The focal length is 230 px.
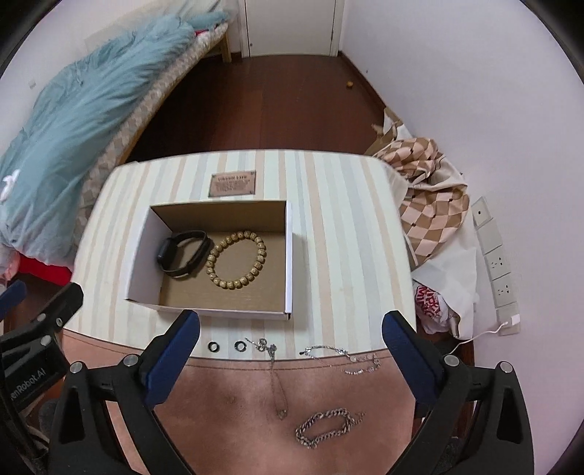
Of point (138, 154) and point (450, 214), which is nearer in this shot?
point (450, 214)

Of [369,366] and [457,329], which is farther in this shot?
[457,329]

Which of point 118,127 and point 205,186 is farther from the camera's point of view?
point 118,127

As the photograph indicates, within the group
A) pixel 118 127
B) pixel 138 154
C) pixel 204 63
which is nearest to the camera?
pixel 118 127

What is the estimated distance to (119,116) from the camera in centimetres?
39.1

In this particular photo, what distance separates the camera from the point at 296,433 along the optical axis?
197 millimetres

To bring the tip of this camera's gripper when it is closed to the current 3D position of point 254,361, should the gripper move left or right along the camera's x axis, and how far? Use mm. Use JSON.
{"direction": "left", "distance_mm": 42}

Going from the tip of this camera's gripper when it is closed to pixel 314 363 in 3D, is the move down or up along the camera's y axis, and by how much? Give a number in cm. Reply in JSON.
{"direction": "down", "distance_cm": 9.6}

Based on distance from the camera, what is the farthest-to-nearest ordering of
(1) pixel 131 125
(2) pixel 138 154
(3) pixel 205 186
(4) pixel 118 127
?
1. (2) pixel 138 154
2. (1) pixel 131 125
3. (4) pixel 118 127
4. (3) pixel 205 186

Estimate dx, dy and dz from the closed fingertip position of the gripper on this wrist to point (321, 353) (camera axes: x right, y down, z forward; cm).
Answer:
(3.5, 8.5, 11.1)

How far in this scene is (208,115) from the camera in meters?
1.110

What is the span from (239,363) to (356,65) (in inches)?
79.77

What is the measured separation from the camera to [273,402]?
215 millimetres

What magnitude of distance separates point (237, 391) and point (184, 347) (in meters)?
0.181

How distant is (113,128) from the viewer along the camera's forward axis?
0.390 metres

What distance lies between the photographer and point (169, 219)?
0.265 metres

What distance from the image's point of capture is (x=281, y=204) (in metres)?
0.243

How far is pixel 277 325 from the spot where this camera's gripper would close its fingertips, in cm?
13.6

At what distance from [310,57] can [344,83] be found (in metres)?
0.657

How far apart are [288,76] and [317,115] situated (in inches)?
23.83

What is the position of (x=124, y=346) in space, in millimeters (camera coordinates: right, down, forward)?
(-232, 138, 230)

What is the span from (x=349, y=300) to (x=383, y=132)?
762 mm

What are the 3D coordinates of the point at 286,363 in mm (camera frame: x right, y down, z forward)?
(-4, 131, 235)

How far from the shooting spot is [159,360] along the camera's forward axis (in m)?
0.065

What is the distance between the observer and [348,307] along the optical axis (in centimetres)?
26.3

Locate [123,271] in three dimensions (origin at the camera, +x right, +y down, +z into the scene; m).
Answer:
(-0.254, 0.035, 0.274)

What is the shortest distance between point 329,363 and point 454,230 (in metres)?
0.558
